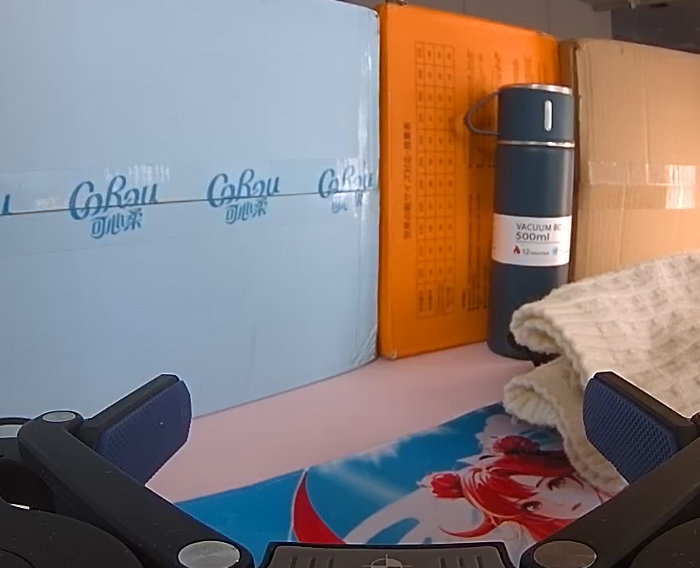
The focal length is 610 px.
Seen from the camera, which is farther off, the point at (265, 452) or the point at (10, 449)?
point at (265, 452)
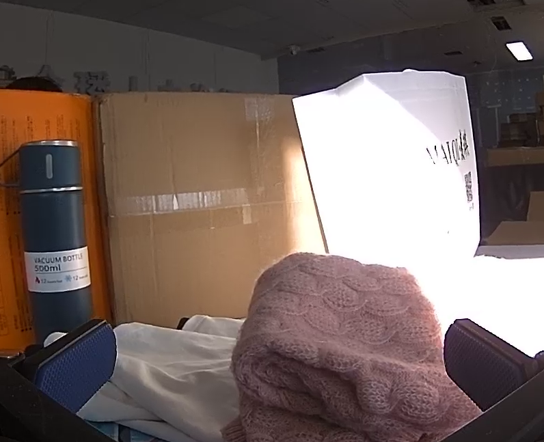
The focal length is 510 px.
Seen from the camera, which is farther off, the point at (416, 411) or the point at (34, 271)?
point at (34, 271)
